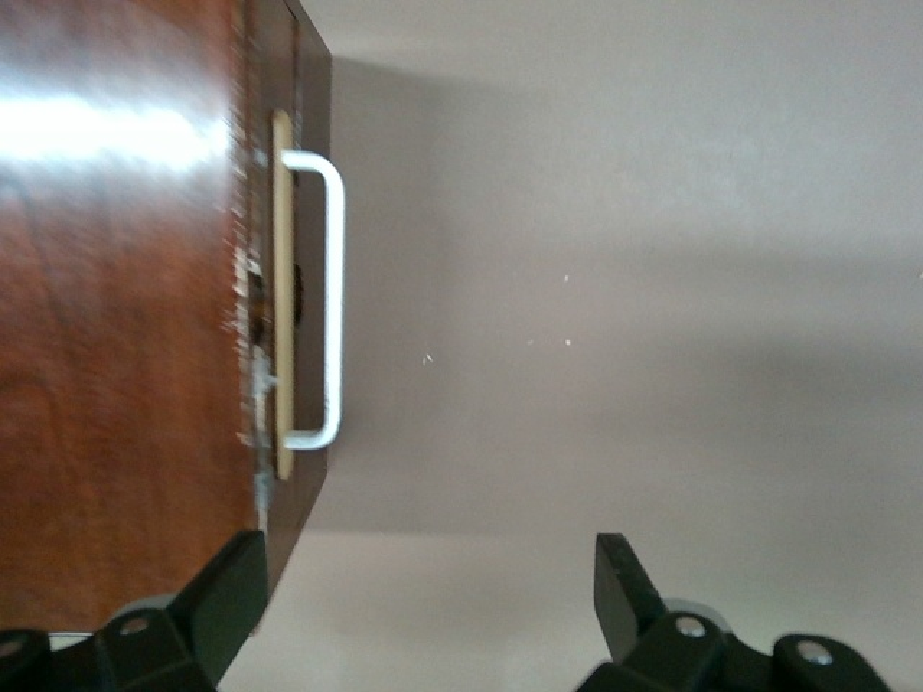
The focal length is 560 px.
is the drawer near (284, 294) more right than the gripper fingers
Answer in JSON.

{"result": false}

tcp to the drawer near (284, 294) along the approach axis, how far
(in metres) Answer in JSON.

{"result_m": 0.146}

